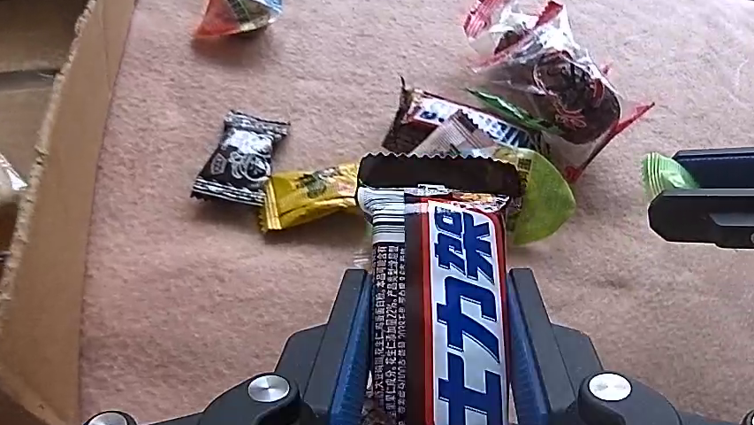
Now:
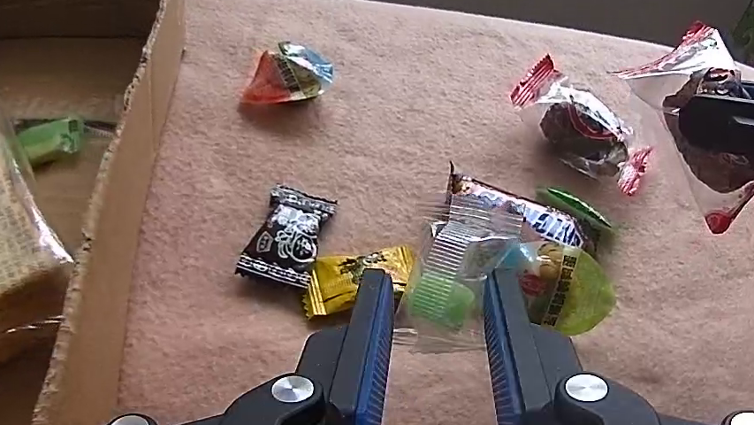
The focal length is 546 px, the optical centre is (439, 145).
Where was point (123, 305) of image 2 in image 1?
[82, 234]
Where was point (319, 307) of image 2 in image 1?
[274, 221]
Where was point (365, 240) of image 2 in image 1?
[319, 158]
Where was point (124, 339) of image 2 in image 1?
[84, 270]
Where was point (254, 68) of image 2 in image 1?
[205, 6]
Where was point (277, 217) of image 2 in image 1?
[231, 140]
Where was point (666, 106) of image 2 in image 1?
moved
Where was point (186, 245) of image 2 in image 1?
[143, 175]
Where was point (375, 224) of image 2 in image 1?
[328, 142]
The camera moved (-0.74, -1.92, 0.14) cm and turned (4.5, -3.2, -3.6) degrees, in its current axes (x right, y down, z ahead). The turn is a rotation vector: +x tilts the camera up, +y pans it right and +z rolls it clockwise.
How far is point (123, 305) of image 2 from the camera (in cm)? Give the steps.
Match in image 1: (82, 234)
Lens distortion: too large to triangulate
Depth ~ 15.9 cm
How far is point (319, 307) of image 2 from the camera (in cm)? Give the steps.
Match in image 1: (274, 221)
Lens distortion: too large to triangulate
Depth ~ 19.0 cm
